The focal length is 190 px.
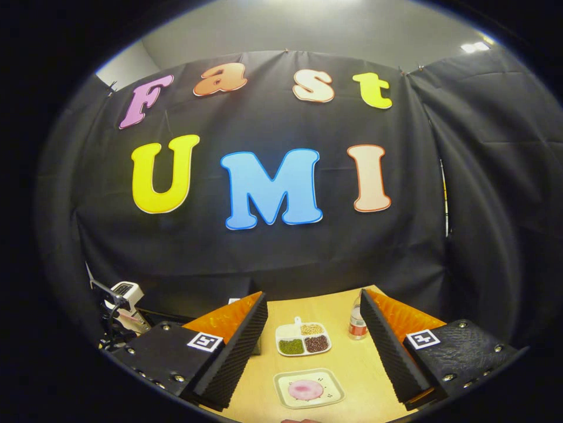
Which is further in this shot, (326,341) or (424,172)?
(424,172)

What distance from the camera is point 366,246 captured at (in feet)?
2.214

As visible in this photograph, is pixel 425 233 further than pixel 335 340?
Yes

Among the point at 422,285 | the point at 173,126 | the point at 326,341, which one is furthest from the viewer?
the point at 422,285

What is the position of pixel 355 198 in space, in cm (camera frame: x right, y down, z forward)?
(27.4, -5.7, 65.7)

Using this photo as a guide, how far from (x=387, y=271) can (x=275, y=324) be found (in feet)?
1.786

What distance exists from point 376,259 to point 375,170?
1.384 ft

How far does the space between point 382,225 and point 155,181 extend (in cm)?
91.1

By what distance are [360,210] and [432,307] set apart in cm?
75.3

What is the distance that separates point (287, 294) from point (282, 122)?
730 mm

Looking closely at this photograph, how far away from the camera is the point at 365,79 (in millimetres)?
636

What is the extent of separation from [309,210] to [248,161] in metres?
0.284

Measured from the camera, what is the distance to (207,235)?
62.0cm

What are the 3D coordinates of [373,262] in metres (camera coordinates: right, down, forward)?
(0.375, 0.241, 0.685)

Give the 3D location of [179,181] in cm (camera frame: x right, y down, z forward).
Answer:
(-36.9, -12.1, 59.0)

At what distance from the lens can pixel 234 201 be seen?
2.031ft

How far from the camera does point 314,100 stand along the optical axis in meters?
0.623

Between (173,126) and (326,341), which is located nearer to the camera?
(326,341)

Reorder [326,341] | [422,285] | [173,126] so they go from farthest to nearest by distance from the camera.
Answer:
[422,285], [173,126], [326,341]

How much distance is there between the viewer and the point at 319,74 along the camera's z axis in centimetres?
62.0

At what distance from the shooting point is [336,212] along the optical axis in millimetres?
655

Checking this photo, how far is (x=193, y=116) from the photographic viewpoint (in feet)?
1.906

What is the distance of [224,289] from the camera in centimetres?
48.7
